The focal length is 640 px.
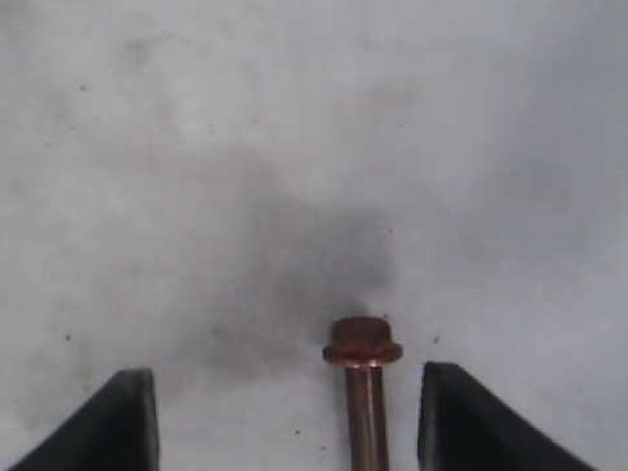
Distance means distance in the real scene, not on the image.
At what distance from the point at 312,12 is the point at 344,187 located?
0.179 feet

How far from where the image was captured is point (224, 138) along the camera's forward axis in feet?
0.614

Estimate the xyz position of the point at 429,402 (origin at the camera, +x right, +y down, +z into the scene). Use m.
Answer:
(0.020, 0.029, 0.111)

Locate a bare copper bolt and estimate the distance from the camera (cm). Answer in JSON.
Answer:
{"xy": [365, 450], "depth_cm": 18.1}

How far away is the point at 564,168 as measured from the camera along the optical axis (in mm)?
216

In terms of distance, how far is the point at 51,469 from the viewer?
0.080 meters

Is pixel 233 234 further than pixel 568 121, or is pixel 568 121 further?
pixel 568 121

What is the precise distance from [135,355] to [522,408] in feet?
0.396

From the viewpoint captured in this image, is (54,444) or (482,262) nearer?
(54,444)

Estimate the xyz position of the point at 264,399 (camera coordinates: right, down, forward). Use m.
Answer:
(-0.014, 0.048, 0.186)

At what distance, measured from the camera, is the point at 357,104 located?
199mm

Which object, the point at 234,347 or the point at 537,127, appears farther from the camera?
the point at 537,127

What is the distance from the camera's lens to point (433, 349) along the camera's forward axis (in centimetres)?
20.0

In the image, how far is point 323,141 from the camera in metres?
0.195

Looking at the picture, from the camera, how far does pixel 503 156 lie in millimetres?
211

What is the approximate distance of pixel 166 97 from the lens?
184 mm

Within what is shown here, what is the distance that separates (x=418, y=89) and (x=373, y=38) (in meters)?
0.021
